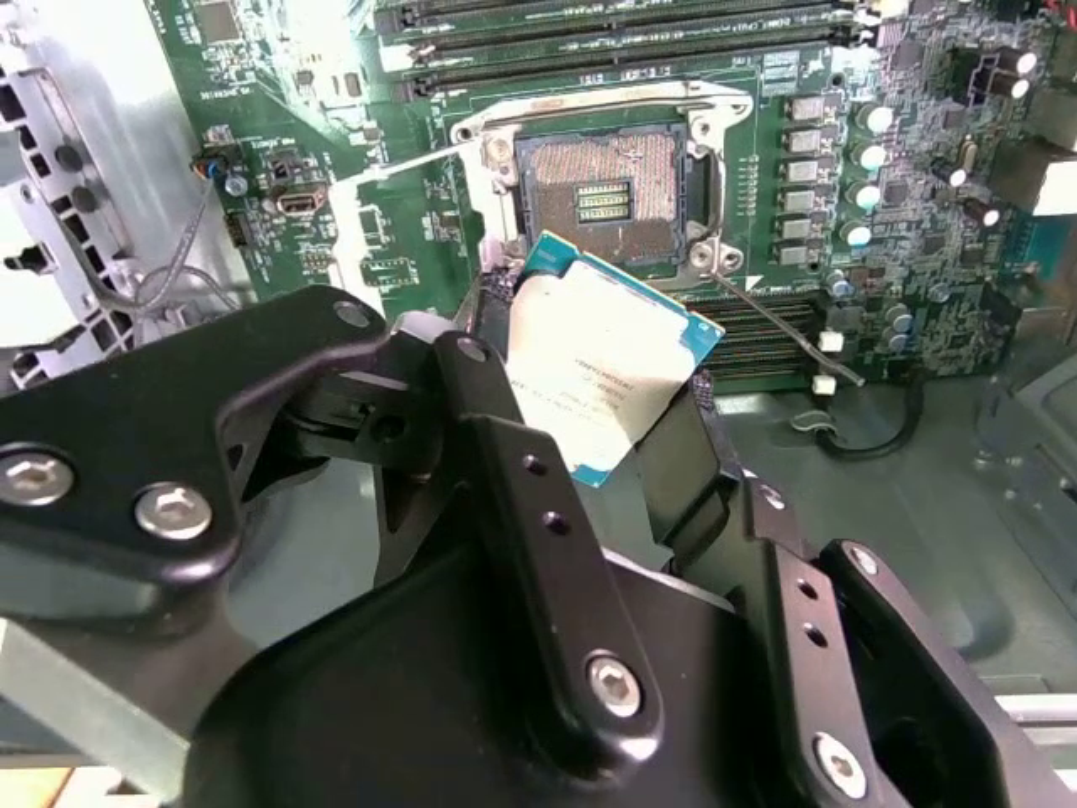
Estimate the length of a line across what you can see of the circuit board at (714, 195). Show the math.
Real size: about 28.2 cm
Edge pixels: (222, 195), (993, 195)
Size in the image = 993 - 222 = 771 px
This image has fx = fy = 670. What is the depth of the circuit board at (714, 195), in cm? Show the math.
Depth = focal length * real size / size in the image = 670 * 28.2 / 771 = 24.5 cm
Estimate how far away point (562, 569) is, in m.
0.073
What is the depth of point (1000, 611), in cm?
19.0
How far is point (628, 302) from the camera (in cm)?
14.1
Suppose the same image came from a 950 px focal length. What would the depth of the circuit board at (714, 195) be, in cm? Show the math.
Depth = focal length * real size / size in the image = 950 * 28.2 / 771 = 34.7 cm
